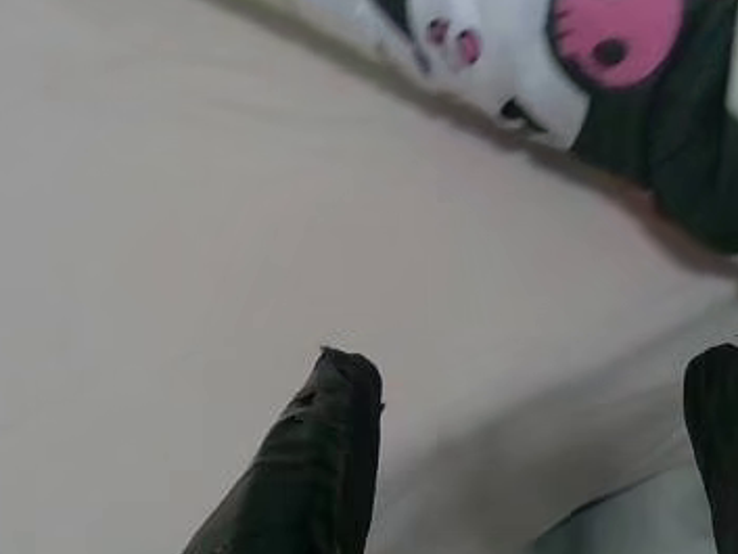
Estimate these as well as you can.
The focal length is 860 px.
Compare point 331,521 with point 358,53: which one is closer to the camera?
point 331,521

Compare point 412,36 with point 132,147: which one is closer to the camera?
point 412,36

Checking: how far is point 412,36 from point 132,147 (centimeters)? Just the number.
14.1

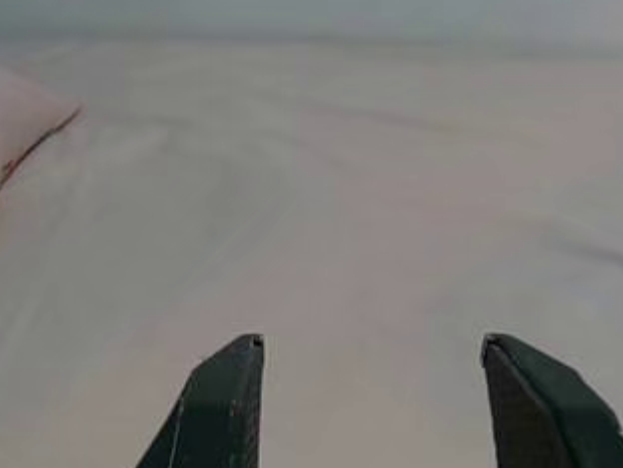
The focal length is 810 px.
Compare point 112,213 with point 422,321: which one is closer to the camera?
point 422,321

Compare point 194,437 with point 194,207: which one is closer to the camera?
point 194,437

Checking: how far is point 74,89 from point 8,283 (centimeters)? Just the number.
33.8

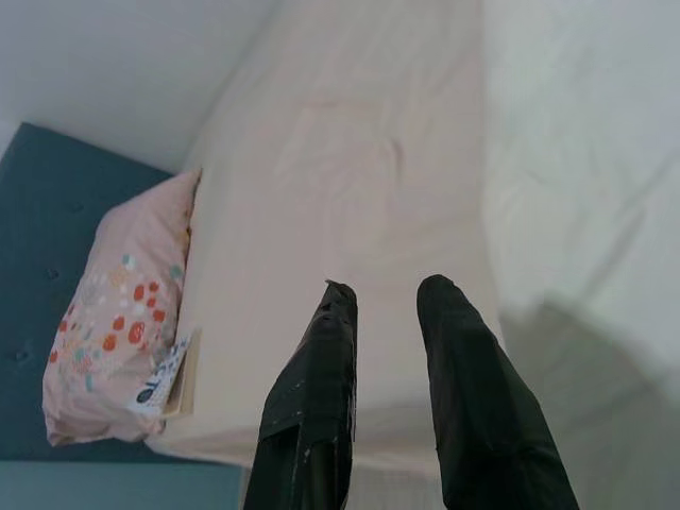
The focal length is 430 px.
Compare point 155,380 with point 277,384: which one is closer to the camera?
point 277,384

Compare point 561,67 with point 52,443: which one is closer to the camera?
point 561,67

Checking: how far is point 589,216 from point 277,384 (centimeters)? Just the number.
18.8

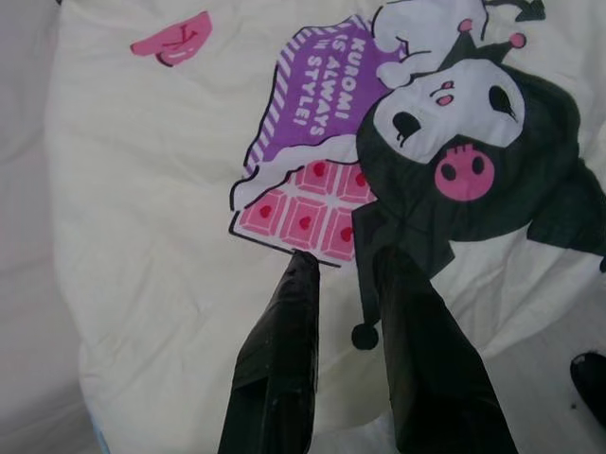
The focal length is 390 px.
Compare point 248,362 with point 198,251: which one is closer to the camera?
point 248,362

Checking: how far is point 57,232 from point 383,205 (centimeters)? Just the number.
22.7

